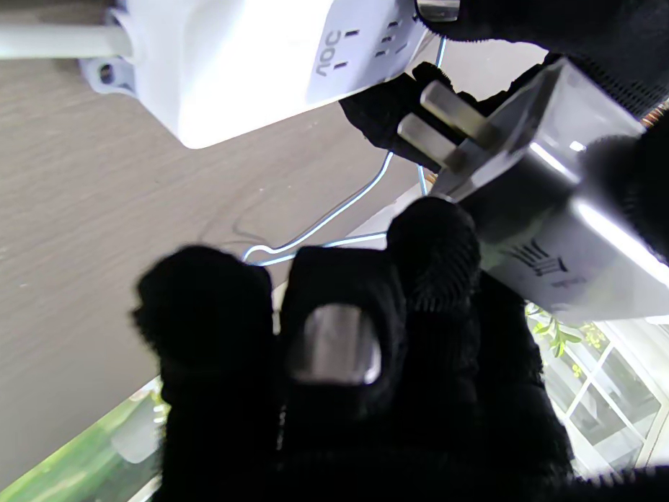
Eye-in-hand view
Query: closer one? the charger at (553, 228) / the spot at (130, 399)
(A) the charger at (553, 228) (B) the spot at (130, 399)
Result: A
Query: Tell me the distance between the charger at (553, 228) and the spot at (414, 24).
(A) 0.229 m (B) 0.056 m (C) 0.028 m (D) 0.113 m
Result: D
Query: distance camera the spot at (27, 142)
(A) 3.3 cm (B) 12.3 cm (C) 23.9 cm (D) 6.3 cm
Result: B
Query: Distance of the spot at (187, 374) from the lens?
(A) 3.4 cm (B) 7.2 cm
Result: B
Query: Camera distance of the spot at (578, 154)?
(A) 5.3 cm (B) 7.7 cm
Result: B
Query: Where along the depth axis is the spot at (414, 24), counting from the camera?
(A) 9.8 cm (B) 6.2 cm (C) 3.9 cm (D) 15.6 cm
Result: D
